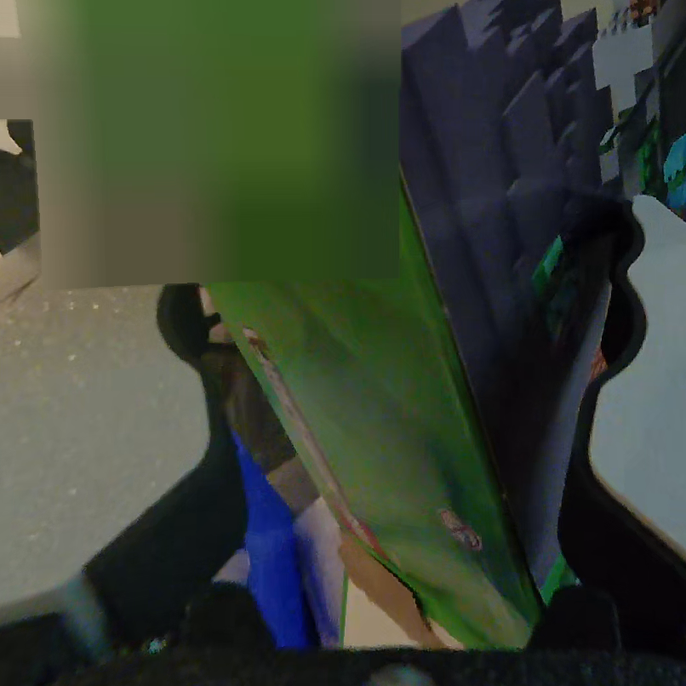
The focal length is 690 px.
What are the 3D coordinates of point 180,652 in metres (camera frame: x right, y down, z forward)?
(-0.012, 0.023, 0.059)

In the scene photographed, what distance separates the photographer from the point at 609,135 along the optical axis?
0.387ft

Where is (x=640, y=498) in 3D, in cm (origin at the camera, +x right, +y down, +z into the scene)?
(3.0, 1.5, 6.9)

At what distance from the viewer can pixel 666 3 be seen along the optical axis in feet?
0.384

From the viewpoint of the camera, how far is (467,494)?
13.3 cm

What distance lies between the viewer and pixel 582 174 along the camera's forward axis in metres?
0.115

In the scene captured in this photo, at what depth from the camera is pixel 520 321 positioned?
0.114 m

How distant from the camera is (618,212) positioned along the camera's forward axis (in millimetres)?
127

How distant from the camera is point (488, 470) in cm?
12.2

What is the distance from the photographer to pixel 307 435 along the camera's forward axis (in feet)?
0.581

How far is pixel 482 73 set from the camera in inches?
3.52
